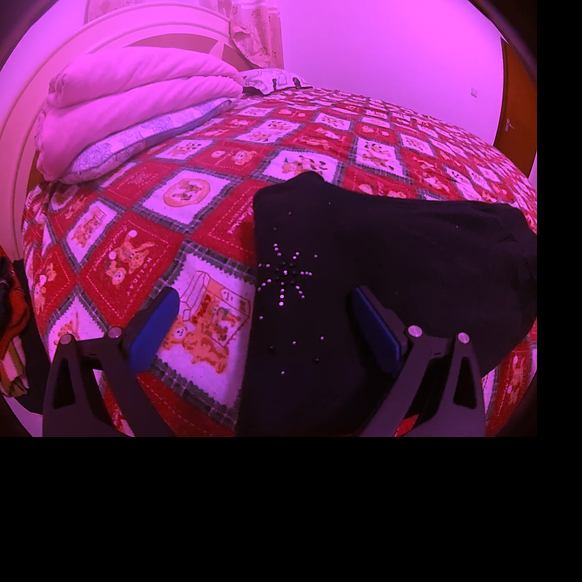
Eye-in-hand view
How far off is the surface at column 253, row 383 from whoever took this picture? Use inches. 2.8 inches.
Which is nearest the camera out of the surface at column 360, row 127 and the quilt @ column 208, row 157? The quilt @ column 208, row 157.
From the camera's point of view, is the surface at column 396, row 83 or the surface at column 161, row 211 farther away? The surface at column 396, row 83.
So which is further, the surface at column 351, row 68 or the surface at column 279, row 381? The surface at column 351, row 68.
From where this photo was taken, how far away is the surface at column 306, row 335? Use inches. 3.2 inches.
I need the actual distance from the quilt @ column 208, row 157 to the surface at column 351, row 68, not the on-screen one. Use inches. 77.8 inches.
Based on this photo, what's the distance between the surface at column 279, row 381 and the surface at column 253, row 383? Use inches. 0.4 inches.
